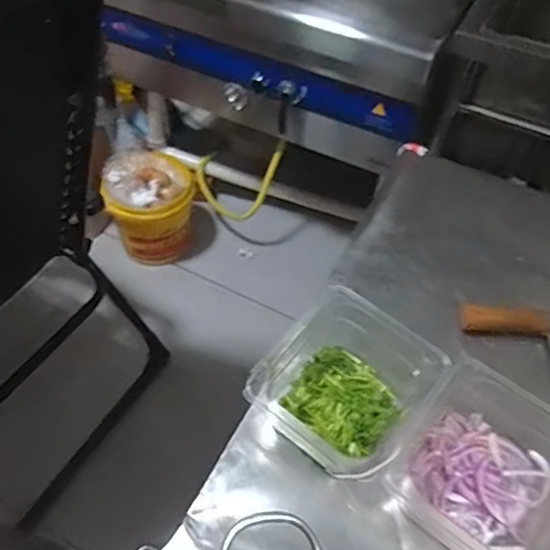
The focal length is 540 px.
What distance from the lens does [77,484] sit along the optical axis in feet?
4.544

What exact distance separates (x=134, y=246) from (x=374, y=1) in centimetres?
102.1

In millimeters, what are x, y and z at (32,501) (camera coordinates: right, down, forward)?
(-592, 553, 1320)

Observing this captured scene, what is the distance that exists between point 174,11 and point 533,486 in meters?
1.396

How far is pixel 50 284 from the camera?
167.2 centimetres

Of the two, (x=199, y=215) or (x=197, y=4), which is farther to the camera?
(x=199, y=215)

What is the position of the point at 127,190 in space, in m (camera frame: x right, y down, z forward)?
(-0.469, -0.269, 1.715)

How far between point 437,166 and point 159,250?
1103mm

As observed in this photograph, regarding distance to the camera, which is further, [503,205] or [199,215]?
[199,215]

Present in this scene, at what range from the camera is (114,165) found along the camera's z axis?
1.700 m

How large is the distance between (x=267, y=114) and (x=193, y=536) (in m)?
1.172

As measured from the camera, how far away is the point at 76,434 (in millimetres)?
1401

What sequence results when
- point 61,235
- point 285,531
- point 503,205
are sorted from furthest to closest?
point 61,235 > point 503,205 > point 285,531

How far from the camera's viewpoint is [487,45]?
135.7 centimetres

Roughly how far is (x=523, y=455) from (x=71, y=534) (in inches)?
44.43

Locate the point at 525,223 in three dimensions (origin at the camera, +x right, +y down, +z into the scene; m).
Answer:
(0.420, -0.086, 0.905)

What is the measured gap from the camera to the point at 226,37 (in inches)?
57.94

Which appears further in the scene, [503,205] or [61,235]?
[61,235]

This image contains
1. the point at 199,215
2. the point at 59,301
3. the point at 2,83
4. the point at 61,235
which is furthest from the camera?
the point at 199,215

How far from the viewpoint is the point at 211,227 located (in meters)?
1.895

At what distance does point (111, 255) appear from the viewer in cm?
183.6

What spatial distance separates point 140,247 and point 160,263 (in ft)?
0.441

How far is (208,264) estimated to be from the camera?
186.2 centimetres
